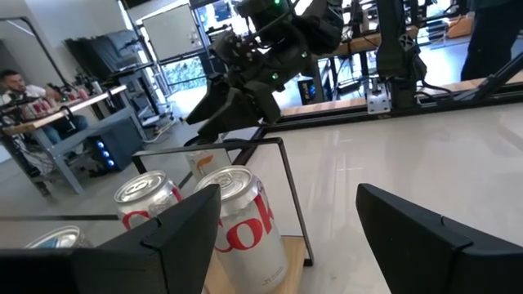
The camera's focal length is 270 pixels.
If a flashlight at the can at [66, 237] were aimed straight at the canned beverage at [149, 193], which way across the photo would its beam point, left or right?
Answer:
right
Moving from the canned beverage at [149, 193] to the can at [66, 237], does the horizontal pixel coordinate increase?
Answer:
no
